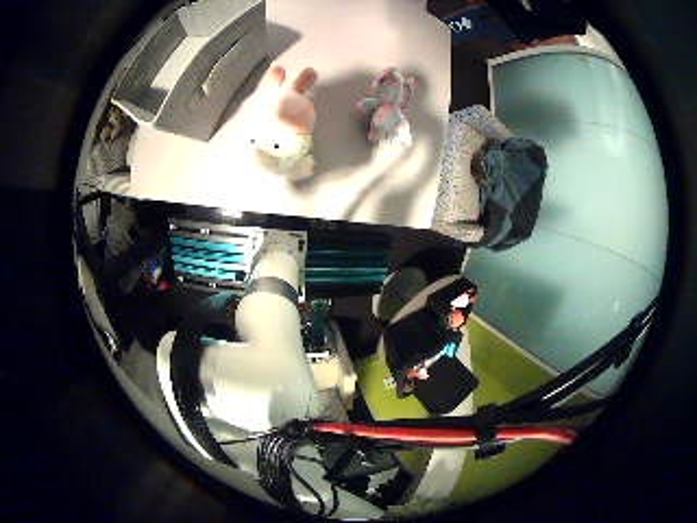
Q1. distance from camera to the smaller grey-and-pink plush toy, in inches? Just the number.
A1. 10.3

